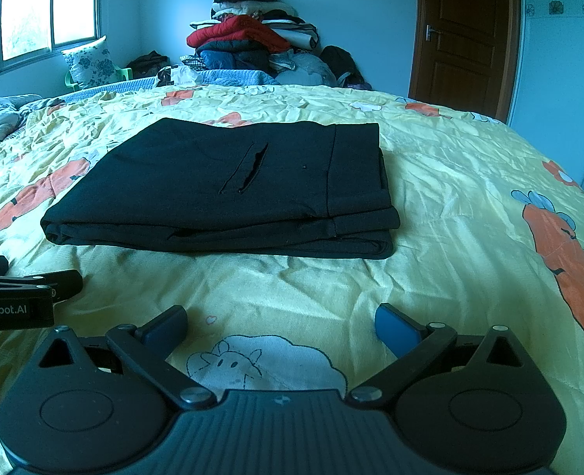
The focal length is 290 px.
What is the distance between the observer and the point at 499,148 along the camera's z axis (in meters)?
0.380

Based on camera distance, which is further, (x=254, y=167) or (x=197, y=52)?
(x=197, y=52)

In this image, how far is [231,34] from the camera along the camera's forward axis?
151.5 cm

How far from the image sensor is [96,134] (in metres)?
0.413

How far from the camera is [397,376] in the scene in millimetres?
62

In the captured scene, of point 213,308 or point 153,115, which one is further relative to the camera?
point 153,115

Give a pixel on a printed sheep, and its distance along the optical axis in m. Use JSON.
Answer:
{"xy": [262, 363], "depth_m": 0.124}

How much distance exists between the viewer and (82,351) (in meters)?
0.059

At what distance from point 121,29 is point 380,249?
3191mm

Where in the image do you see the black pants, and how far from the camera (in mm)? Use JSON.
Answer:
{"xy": [227, 190], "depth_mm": 198}

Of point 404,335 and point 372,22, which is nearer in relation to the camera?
point 404,335

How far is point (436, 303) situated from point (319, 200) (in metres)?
0.098

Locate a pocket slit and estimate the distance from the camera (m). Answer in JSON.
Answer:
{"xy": [246, 168], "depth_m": 0.222}

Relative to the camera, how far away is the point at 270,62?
174.1 cm

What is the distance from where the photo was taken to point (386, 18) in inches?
69.36

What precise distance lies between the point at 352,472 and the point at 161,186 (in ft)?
0.712

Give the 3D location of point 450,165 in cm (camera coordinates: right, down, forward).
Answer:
(18.7, -8.6, 30.1)

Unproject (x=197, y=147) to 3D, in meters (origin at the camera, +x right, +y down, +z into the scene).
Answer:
(-0.090, -0.087, 0.260)

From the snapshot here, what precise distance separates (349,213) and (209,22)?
2.327 meters

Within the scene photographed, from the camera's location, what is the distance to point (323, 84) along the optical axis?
71.36 inches
